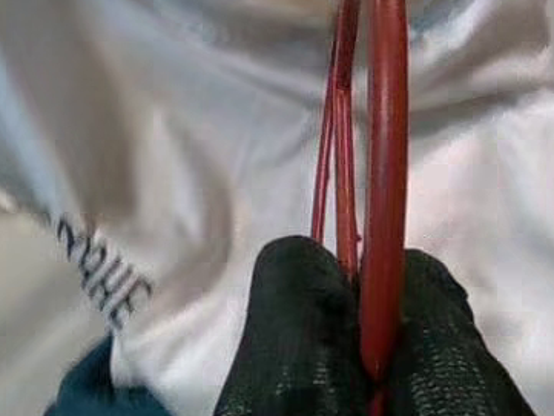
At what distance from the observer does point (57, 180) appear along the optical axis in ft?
0.688

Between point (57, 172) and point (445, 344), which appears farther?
point (57, 172)

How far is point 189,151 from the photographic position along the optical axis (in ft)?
0.778

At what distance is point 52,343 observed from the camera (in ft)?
1.355

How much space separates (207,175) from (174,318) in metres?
0.055

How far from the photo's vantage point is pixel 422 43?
0.766 feet

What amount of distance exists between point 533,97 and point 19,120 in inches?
7.96

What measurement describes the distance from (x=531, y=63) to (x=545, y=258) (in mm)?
82

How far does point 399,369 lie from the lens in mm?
66

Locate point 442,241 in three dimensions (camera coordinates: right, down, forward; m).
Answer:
(0.067, 0.014, 0.248)

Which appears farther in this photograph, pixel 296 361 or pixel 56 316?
pixel 56 316

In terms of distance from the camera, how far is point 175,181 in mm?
234

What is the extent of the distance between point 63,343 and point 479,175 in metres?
0.288

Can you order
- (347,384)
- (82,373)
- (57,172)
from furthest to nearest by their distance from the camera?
(82,373)
(57,172)
(347,384)

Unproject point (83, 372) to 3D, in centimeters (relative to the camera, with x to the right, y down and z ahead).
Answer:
(-10.3, 8.7, 33.4)

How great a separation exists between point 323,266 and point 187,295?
0.520 ft

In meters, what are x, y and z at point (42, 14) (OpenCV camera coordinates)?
(-0.077, -0.064, 0.207)

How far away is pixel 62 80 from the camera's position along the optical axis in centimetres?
21.3

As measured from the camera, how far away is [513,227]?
0.814ft

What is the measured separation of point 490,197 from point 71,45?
0.170 metres

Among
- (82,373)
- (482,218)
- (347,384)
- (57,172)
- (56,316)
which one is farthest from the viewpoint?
(56,316)

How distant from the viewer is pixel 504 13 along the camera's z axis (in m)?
0.236

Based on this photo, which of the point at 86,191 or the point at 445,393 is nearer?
the point at 445,393
